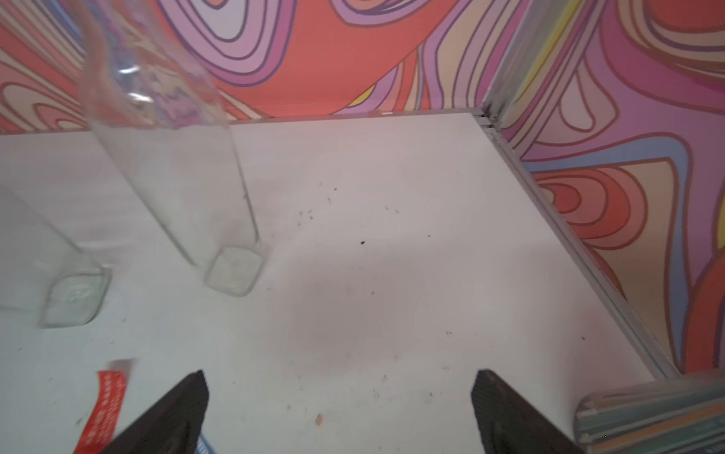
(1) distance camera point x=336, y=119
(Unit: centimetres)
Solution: 49.3 centimetres.
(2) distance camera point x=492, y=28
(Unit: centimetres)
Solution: 45.8 centimetres.
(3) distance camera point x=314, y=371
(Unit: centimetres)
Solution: 24.9 centimetres.
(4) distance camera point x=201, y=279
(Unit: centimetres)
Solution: 28.4 centimetres.
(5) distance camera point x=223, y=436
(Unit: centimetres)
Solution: 21.4 centimetres.
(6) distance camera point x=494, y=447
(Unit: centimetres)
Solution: 8.7 centimetres.
